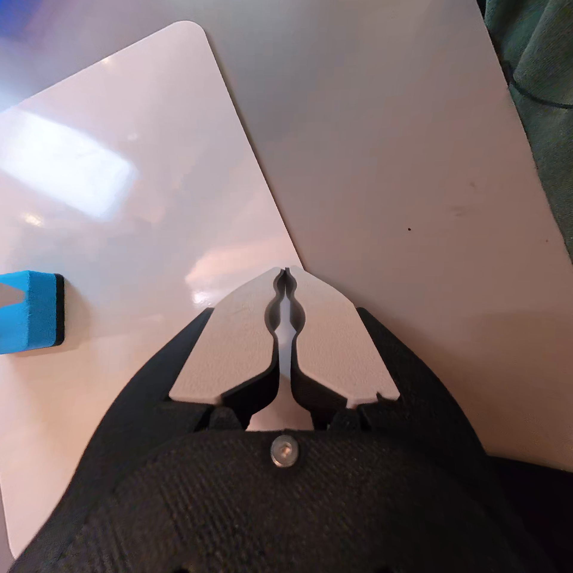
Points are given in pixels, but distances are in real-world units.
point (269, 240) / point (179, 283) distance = 0.065 metres.
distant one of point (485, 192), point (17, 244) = Point (17, 244).
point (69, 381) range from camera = 0.158 metres.
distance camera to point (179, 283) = 0.157 metres.
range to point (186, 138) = 0.170 metres.
